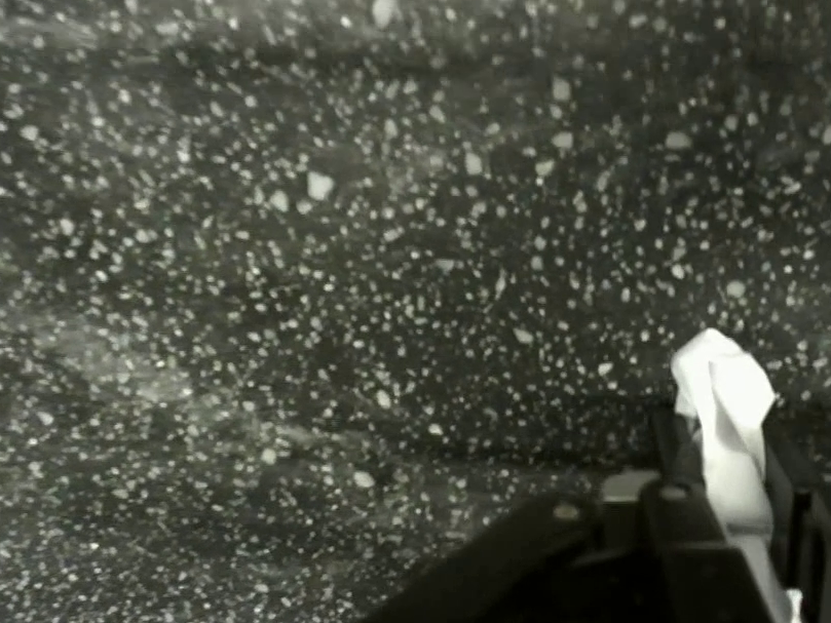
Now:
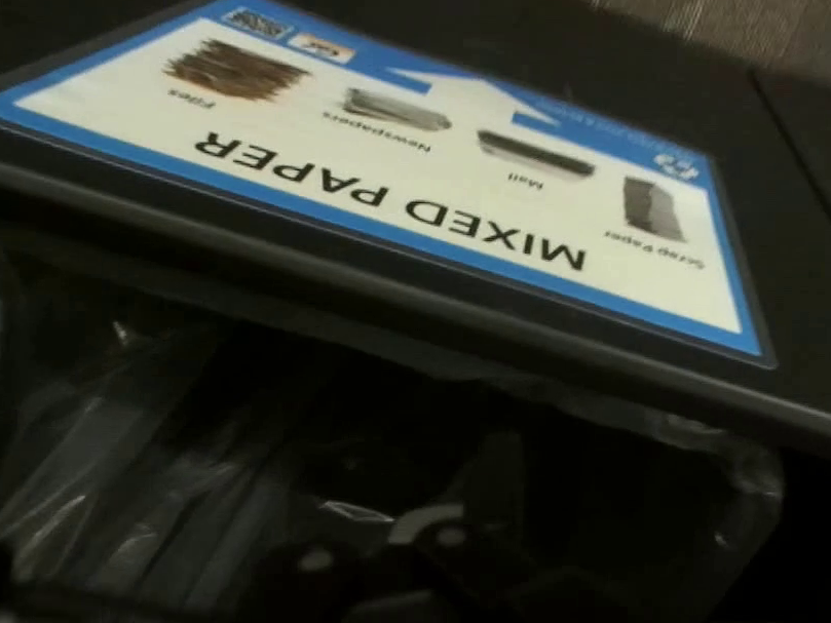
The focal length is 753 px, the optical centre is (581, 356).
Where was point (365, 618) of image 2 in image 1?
on the gripper
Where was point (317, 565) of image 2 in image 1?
on the gripper
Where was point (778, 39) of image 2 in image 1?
out of view
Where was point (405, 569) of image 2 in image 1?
on the gripper
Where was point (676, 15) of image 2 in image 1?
out of view
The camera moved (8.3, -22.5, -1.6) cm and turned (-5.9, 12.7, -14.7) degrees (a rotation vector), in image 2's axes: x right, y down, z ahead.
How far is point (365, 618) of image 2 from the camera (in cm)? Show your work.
Match in image 1: it moves with the camera, so can't triangulate
Estimated depth ≈ 10.6 cm
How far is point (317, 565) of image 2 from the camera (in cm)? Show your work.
Match in image 1: it moves with the camera, so can't triangulate
Estimated depth ≈ 10.5 cm
